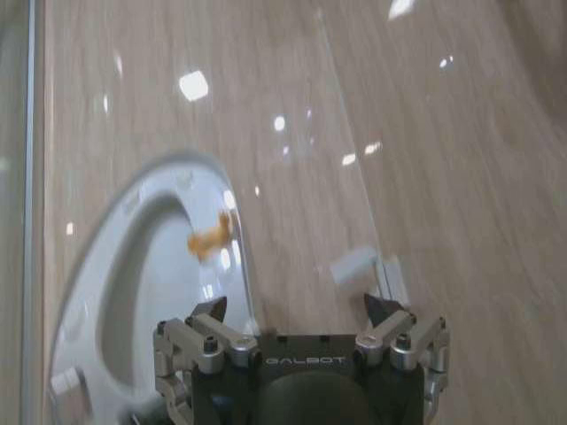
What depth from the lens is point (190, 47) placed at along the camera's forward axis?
1052mm

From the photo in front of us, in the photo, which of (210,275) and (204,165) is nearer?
(210,275)

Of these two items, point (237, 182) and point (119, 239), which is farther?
point (237, 182)

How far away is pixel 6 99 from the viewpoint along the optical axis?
1.016 metres

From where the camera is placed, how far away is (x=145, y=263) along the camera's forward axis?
1.991ft

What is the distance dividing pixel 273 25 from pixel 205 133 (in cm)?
38.1

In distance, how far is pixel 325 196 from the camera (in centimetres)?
83.4

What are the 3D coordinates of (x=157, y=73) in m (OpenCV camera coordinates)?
(-0.474, -0.397, 1.045)

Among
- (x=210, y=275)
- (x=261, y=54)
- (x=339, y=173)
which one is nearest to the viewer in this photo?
(x=210, y=275)

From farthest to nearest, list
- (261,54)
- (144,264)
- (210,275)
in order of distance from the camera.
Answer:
(261,54)
(144,264)
(210,275)

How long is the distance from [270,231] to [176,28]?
2.378 feet

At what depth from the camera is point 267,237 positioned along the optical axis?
82.4 centimetres

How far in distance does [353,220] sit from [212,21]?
771mm

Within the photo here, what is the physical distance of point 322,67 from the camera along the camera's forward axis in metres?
0.934

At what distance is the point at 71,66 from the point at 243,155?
0.797 meters

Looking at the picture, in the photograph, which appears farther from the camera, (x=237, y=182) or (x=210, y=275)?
(x=237, y=182)

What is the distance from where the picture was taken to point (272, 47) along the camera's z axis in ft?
3.259

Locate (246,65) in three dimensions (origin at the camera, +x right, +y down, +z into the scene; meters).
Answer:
(-0.139, -0.399, 0.993)

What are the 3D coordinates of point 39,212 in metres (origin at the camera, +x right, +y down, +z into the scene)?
(-0.849, -0.014, 0.974)

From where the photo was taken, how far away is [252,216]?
847 millimetres

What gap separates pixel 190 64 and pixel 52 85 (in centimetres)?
56.9

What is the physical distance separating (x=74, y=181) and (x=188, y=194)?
0.666 meters

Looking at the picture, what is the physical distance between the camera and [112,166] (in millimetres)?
972
